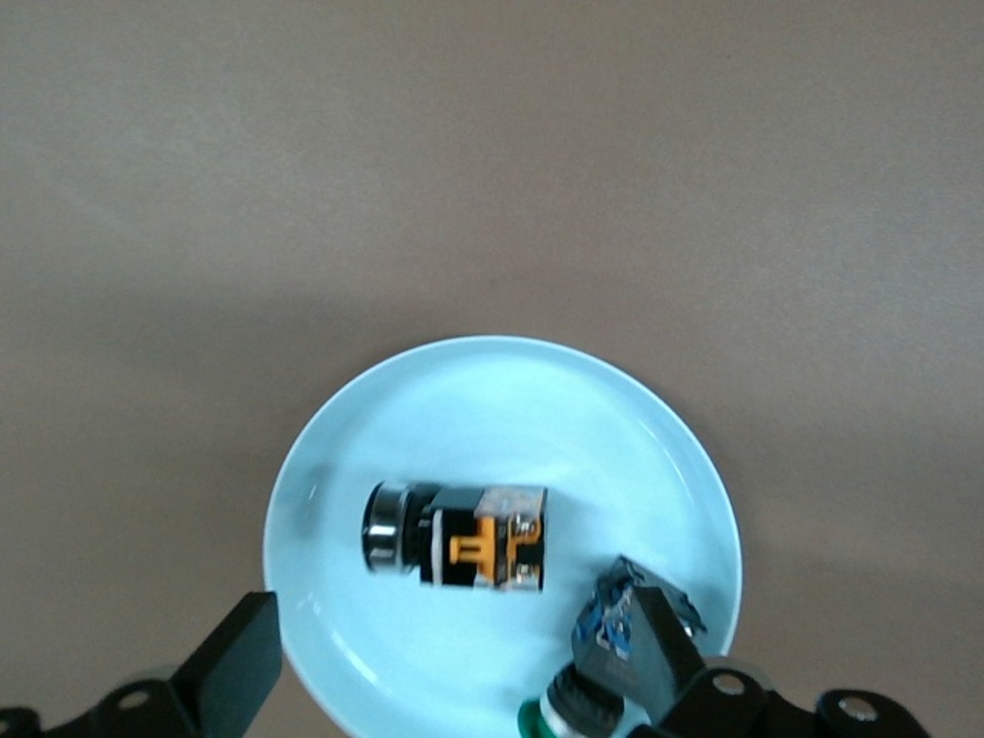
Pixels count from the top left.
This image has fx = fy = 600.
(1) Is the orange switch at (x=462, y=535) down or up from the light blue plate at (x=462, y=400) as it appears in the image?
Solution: Down.
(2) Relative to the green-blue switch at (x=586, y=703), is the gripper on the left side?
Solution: Yes.
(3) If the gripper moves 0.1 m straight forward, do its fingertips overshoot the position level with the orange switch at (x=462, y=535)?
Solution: Yes.
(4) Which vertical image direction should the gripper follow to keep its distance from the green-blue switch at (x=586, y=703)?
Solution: Up.
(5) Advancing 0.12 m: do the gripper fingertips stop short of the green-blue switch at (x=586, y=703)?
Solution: No.
